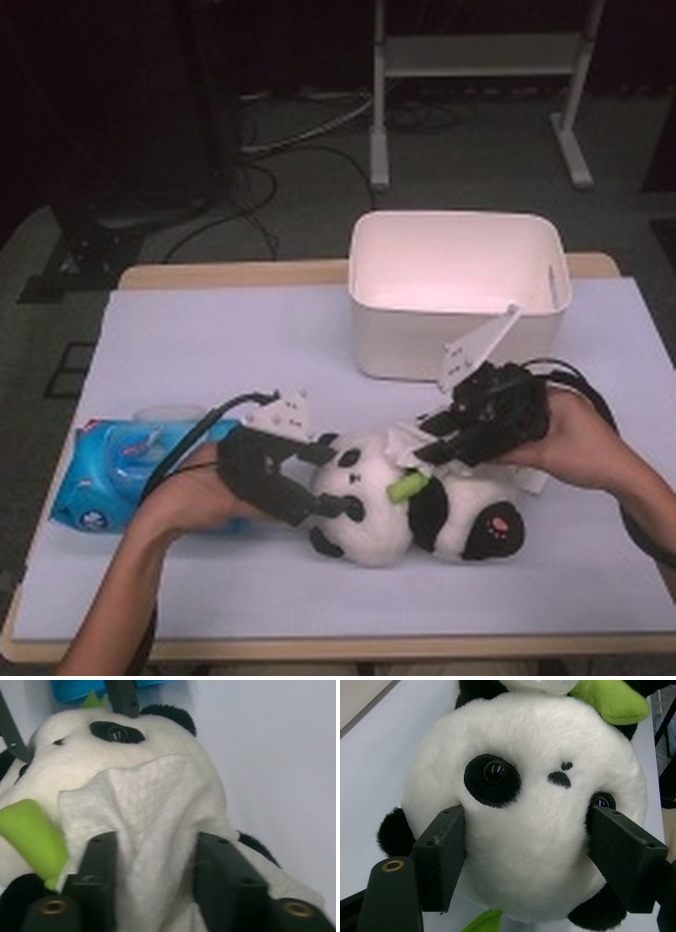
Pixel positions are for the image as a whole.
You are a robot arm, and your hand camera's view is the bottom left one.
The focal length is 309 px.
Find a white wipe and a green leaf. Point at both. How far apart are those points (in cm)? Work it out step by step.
White wipe: pixel (147, 813), depth ≈ 10.5 cm
Green leaf: pixel (31, 837), depth ≈ 9.8 cm
Offset in the image plane ≈ 3.8 cm
Depth offset = 10.5 − 9.8 = 0.7 cm
Total distance = √(offset in the image plane² + depth offset²) = √(3.8² + 0.7²) = 3.9 cm
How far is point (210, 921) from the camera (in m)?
0.086
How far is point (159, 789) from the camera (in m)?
0.107
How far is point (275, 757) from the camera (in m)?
0.253
